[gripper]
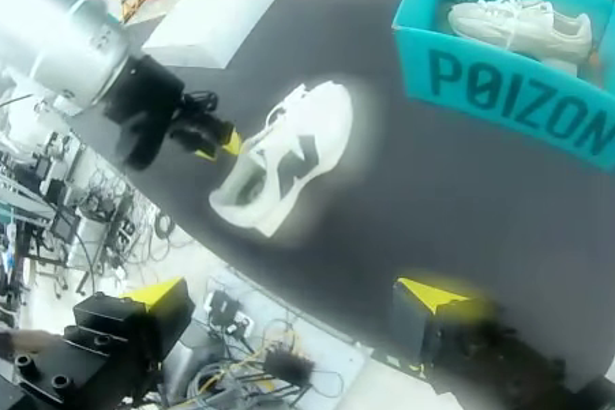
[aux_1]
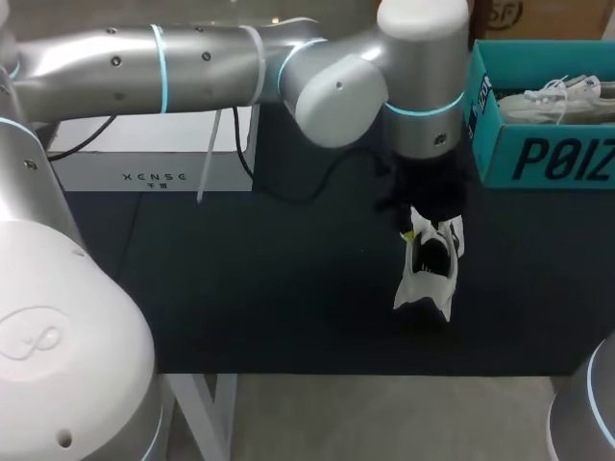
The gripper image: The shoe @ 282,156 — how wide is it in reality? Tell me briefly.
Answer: The true width of the shoe @ 282,156 is 0.112 metres.
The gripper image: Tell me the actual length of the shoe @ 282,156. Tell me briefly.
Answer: From one end to the other, the shoe @ 282,156 is roughly 0.290 metres.
